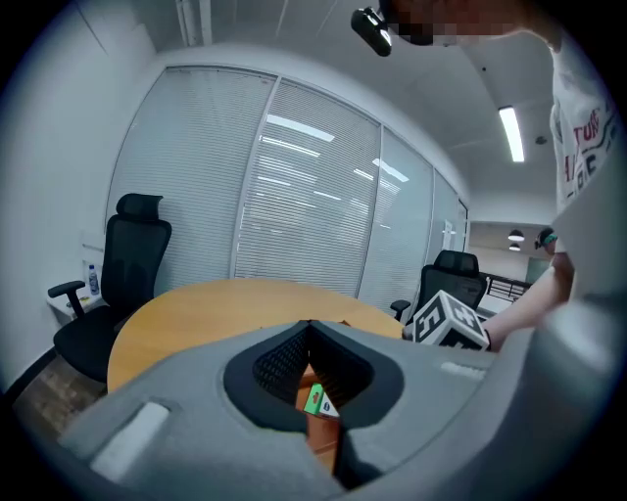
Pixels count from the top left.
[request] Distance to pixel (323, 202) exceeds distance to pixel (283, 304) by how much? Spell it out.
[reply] fifty-one centimetres
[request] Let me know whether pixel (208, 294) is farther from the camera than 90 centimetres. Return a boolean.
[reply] false
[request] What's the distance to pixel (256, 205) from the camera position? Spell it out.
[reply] ninety-five centimetres
